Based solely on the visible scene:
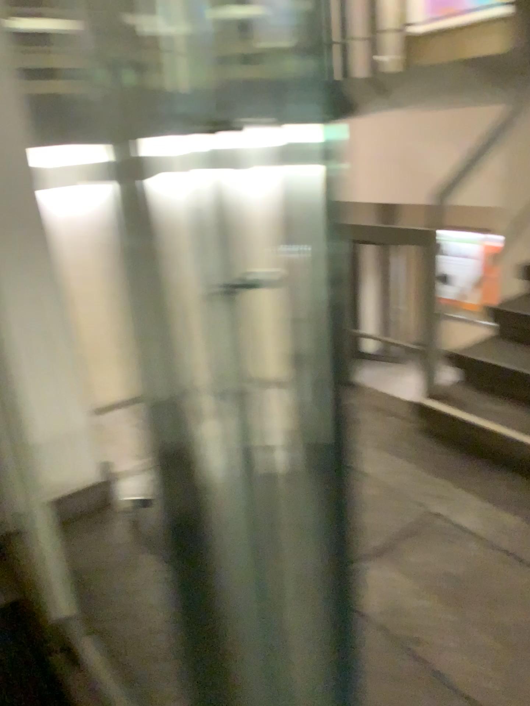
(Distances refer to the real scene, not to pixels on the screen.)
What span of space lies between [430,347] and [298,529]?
42.0 inches

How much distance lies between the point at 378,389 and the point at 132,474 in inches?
54.3

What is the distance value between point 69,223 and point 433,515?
1.80m

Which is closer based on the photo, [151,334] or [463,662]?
[463,662]

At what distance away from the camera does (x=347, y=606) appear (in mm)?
1858

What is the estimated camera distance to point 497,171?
8.37 feet

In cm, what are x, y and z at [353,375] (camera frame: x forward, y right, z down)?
(332, 51, 17)

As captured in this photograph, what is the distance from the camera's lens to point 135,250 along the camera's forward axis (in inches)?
96.7

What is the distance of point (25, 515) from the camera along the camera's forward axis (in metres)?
2.01

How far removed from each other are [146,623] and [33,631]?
13.8 inches

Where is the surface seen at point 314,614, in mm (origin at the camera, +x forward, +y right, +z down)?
(1860, 163, 864)

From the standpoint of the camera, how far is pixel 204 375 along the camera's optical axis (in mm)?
447

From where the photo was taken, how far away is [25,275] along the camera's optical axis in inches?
85.5

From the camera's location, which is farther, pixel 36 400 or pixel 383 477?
pixel 383 477

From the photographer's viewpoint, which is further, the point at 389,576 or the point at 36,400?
the point at 36,400

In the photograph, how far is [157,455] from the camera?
2775mm

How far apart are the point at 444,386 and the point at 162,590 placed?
5.18 feet

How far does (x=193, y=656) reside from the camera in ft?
5.73

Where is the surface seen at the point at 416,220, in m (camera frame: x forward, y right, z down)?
(2.76, 0.73, -0.59)

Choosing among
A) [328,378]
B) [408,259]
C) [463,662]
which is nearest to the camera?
[463,662]

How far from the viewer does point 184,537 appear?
2.27 metres

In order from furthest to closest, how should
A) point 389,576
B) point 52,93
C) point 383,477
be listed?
point 383,477 > point 52,93 > point 389,576

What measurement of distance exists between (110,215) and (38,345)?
60 centimetres
